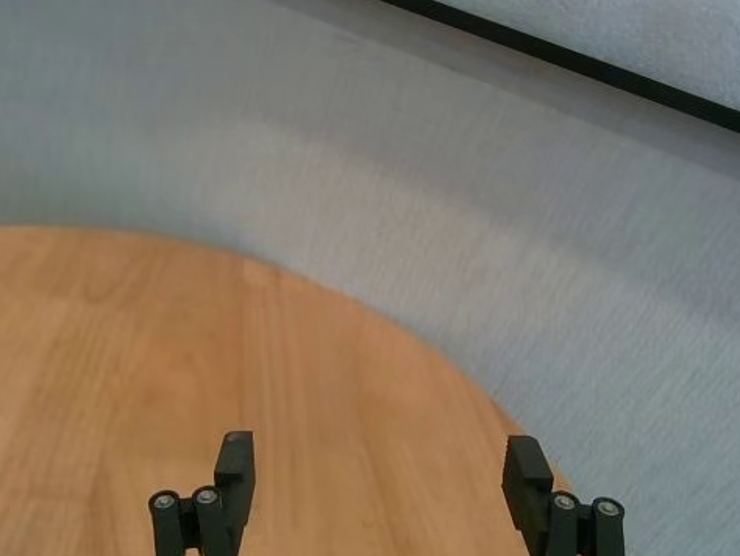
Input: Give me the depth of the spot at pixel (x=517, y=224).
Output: About 0.475 metres from the camera.
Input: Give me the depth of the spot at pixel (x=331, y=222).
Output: About 0.524 metres from the camera.
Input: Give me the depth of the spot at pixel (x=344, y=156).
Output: About 0.498 metres from the camera.
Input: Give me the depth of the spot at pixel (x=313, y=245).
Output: About 0.539 metres from the camera.
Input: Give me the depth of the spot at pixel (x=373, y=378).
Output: About 0.458 metres from the camera.
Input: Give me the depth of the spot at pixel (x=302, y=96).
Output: About 0.489 metres from the camera.
